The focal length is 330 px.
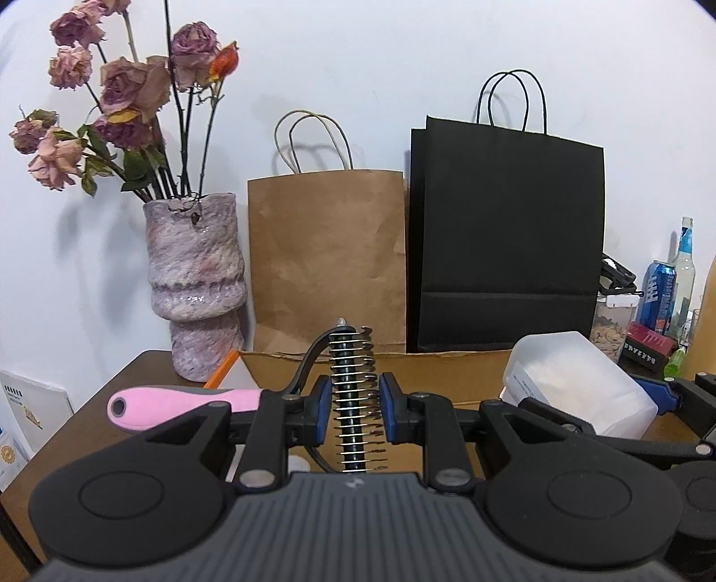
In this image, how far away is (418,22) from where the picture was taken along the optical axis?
1.183 feet

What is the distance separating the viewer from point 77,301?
1.609 ft

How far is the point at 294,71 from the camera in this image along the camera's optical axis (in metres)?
0.389

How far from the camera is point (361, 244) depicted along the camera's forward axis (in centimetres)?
39.6

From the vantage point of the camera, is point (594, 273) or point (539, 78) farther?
point (539, 78)

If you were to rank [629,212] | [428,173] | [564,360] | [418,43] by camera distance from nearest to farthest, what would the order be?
[564,360], [428,173], [418,43], [629,212]

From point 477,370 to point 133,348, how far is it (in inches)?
22.56

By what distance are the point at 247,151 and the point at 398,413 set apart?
438mm

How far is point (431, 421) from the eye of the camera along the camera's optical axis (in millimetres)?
88

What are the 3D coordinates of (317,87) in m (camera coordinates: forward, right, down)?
(0.397, -0.054, -0.294)

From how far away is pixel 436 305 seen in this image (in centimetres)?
37.0

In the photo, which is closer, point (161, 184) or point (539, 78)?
point (161, 184)

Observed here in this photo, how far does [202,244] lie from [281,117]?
213 millimetres

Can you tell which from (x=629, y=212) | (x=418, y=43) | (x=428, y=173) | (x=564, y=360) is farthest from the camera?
(x=629, y=212)

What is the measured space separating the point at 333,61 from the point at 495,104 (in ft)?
0.796

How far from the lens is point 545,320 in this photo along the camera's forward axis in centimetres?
37.3

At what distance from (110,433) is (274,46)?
1.803ft

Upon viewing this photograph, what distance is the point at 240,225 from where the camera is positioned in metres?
0.448

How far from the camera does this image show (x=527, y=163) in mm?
329

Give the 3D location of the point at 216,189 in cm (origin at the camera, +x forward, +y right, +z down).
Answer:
(43.8, -20.2, -15.9)

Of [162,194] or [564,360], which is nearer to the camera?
[564,360]

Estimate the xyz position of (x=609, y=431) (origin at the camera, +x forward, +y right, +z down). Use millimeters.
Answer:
(107, 111, 58)

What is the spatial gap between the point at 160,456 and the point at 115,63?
34.3 cm
